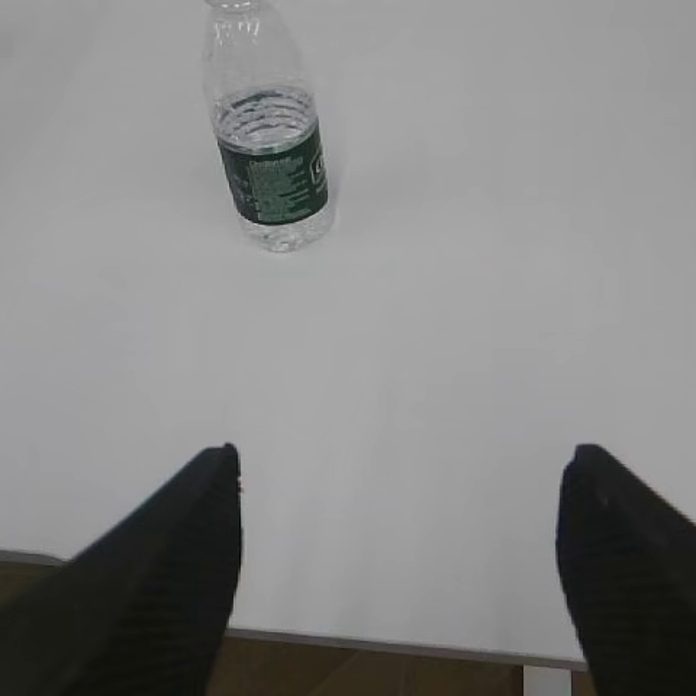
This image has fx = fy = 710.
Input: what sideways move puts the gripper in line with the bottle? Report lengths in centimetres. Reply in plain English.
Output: I need to move sideways to line up with the bottle, and the move is 6.6 cm left.
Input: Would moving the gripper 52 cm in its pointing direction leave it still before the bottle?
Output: No
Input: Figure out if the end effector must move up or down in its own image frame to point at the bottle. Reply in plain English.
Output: To face the bottle head-on, the arm should shift in its camera frame up.
